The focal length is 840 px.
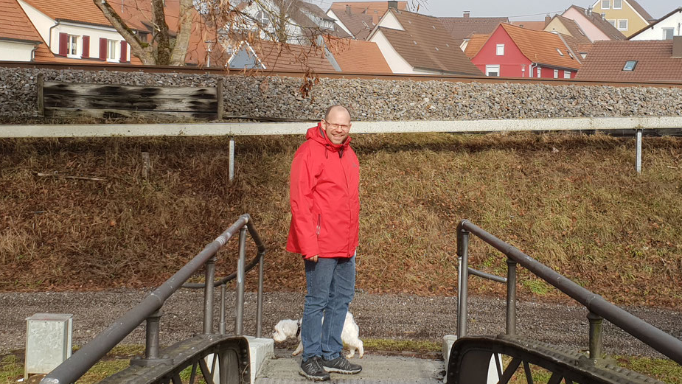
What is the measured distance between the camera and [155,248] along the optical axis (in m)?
11.6

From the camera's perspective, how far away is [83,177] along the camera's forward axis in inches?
502

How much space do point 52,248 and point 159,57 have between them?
6.50m

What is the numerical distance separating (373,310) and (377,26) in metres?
42.5

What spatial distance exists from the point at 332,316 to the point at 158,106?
27.8 ft

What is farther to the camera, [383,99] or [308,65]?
[383,99]

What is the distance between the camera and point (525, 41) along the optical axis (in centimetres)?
5487

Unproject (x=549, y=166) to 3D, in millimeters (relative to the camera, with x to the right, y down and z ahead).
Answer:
(3343, -419, 13345)

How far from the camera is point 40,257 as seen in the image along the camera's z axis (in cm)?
1133

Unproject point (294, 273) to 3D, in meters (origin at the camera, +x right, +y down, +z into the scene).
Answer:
(-0.60, 1.05, 11.20)

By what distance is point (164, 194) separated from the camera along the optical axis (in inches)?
493

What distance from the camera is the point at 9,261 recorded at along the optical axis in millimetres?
11247

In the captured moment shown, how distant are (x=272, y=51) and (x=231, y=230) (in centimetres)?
294

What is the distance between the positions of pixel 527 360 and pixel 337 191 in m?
2.23

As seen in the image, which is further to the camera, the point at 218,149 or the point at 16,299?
the point at 218,149

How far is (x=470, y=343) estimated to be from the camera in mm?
5446

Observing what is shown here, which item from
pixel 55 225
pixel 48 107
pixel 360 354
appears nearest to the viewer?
pixel 360 354

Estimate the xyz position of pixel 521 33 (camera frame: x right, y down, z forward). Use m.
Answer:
(12.03, -10.56, 55.10)

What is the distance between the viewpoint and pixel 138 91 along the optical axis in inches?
545

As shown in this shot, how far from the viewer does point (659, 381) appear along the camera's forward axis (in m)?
2.59

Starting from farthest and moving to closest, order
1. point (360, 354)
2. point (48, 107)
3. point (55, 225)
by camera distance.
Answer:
1. point (48, 107)
2. point (55, 225)
3. point (360, 354)

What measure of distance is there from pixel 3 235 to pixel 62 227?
74 cm

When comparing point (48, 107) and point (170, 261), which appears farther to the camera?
point (48, 107)
